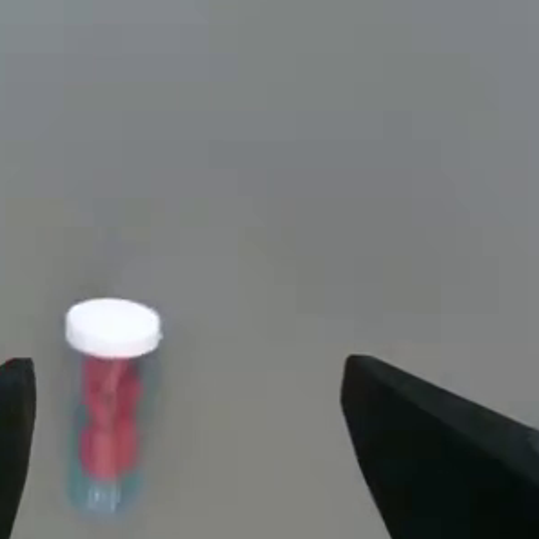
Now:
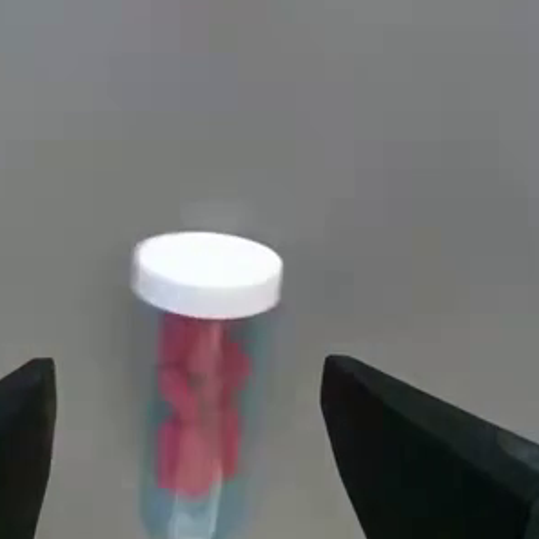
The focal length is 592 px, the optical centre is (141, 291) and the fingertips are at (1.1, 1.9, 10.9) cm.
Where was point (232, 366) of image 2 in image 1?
[129, 390]
